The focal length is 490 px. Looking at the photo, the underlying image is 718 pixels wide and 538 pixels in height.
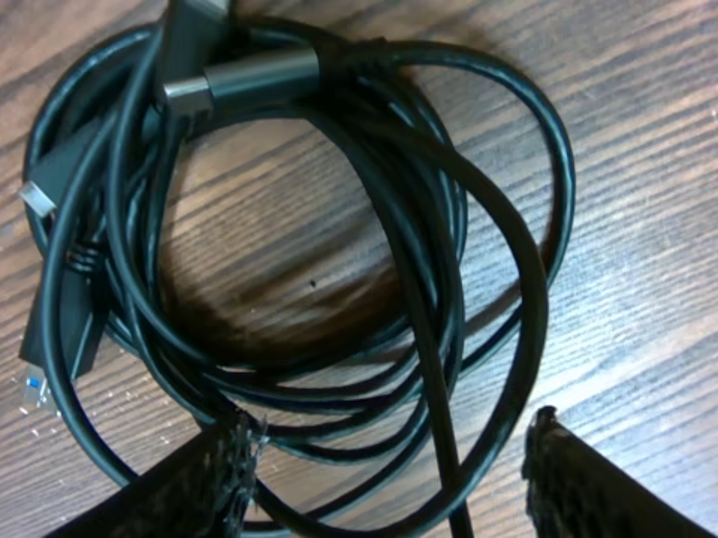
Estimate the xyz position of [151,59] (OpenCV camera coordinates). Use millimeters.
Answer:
(-40, -41, 98)

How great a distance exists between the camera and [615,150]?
0.123m

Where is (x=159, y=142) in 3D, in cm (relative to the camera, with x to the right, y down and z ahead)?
(-4.7, -3.0, 11.8)

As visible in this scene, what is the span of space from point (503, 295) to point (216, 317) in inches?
3.54

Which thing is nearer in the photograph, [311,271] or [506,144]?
[506,144]

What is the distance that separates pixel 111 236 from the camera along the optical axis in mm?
115

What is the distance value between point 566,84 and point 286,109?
2.69 inches

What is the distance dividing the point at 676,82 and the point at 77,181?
14.2 cm

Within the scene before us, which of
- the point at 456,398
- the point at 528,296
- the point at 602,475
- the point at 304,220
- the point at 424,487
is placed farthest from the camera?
the point at 424,487

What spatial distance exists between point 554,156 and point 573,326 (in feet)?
0.192

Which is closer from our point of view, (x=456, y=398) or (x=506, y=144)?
(x=506, y=144)

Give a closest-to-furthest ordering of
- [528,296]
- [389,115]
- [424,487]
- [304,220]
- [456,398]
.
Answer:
[528,296], [389,115], [304,220], [456,398], [424,487]

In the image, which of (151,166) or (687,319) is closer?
(151,166)

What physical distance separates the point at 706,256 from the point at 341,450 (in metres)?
0.135

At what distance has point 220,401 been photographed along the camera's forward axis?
0.157 m

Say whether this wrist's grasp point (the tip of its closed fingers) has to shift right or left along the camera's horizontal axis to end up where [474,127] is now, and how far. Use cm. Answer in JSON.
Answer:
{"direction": "right", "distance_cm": 2.3}

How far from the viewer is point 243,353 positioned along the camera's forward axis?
0.535 ft

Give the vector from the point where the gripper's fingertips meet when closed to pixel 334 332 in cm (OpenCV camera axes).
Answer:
(-1.4, -1.3, 6.2)

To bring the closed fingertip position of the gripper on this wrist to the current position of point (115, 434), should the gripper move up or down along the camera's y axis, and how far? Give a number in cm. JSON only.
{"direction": "down", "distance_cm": 2.7}

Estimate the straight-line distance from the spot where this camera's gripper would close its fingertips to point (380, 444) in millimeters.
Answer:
83

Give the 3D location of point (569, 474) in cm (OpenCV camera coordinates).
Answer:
(3.4, 3.3, 7.5)

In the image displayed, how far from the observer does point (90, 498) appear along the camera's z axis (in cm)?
20.5

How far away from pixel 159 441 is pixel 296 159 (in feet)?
0.404

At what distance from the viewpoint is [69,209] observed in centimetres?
11.1

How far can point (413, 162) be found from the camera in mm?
116

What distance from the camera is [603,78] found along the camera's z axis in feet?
0.376

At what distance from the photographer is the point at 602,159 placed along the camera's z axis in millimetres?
125
